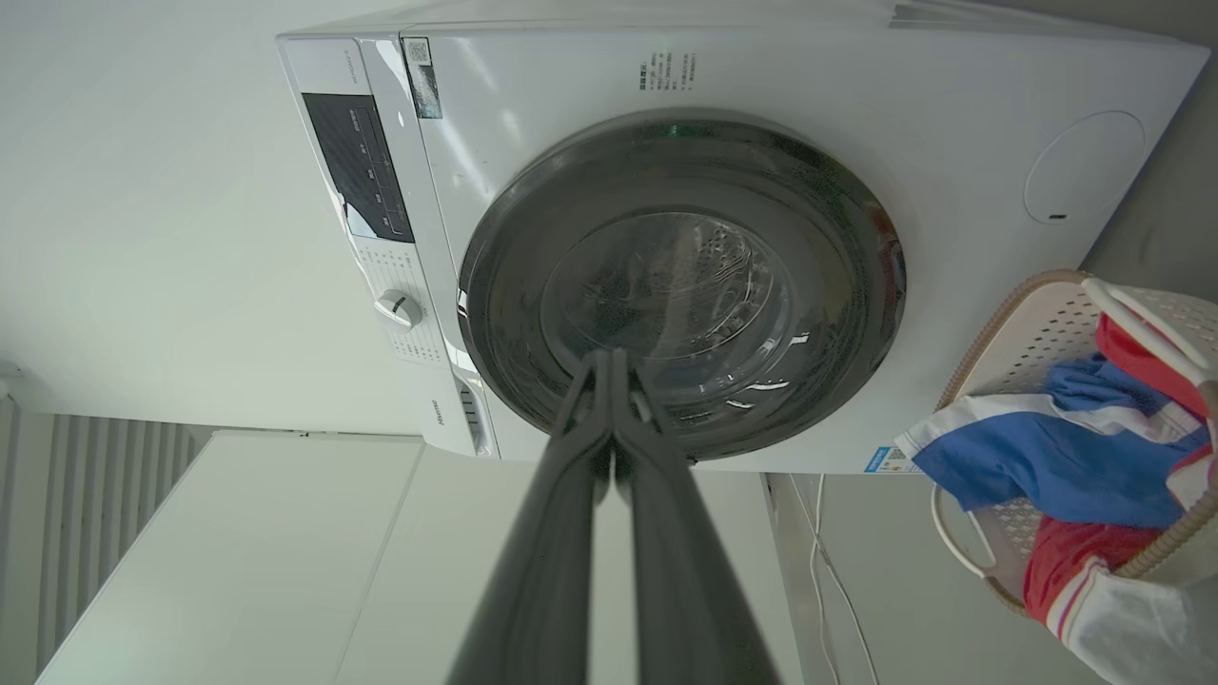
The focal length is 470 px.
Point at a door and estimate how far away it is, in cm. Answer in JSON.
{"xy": [681, 284], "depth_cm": 57.2}
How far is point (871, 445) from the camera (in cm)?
70.4
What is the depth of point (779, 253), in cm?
48.0
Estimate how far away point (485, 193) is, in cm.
47.4
